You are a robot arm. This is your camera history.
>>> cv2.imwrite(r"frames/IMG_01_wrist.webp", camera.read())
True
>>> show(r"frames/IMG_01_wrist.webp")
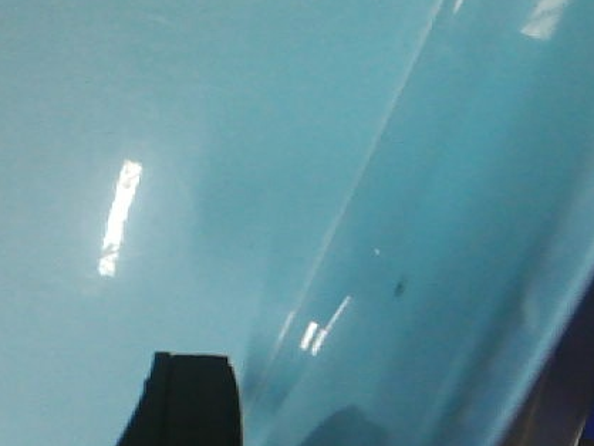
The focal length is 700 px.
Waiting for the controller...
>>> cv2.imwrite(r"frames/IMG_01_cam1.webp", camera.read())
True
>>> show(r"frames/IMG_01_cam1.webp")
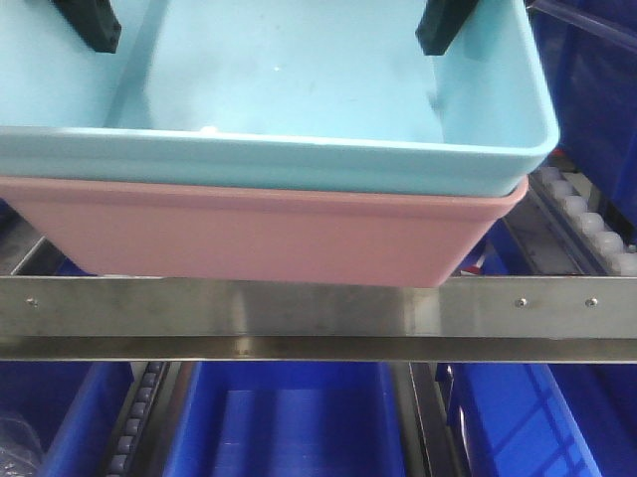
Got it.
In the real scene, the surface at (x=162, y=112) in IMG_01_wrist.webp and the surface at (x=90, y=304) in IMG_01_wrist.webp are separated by 4.8cm, point to point.
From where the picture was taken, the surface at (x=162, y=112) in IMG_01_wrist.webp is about 15.6cm away.
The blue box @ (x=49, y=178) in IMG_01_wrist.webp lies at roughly 15.8cm from the camera.
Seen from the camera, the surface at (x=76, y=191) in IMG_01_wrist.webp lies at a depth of 15.9cm.
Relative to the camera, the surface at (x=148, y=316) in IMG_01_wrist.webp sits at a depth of 16.5cm.
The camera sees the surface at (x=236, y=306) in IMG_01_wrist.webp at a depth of 16.5cm.
